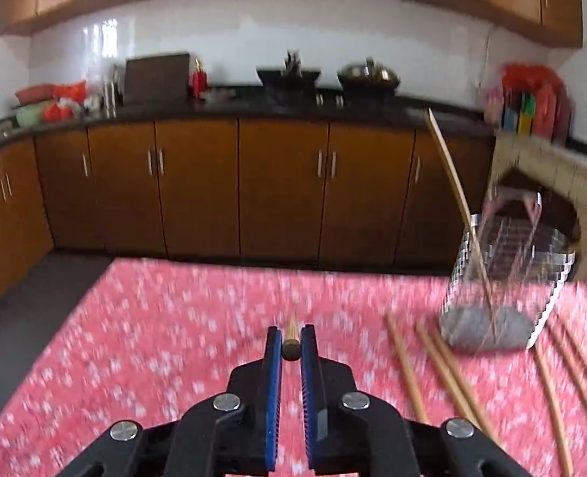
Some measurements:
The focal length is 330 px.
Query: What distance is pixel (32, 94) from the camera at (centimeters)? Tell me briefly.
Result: In this image, the depth of pixel (32, 94) is roughly 140.2 cm.
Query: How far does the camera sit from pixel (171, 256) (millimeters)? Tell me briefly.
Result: Along the camera's viewing axis, pixel (171, 256) is 1600 mm out.
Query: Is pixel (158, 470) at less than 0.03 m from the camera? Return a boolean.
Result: false
